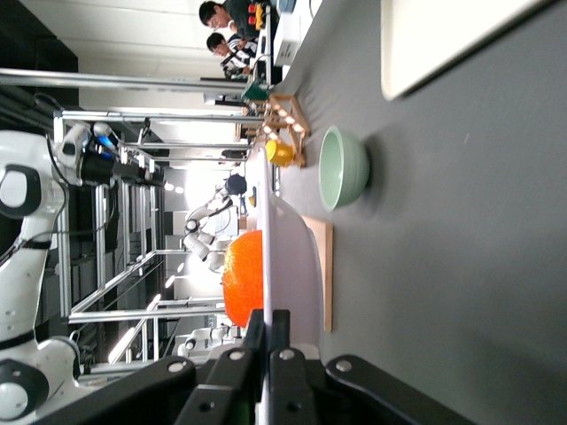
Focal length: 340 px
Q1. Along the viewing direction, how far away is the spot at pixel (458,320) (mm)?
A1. That's 327 millimeters.

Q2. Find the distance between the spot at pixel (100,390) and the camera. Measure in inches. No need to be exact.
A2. Its depth is about 4 inches.

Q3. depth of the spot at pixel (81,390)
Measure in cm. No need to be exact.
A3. The depth is 79 centimeters.

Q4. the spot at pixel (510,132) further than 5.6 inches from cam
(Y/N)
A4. Y

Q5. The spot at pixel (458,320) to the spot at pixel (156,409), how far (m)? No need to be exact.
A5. roughly 0.31 meters

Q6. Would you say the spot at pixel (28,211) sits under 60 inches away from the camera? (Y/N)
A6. Y

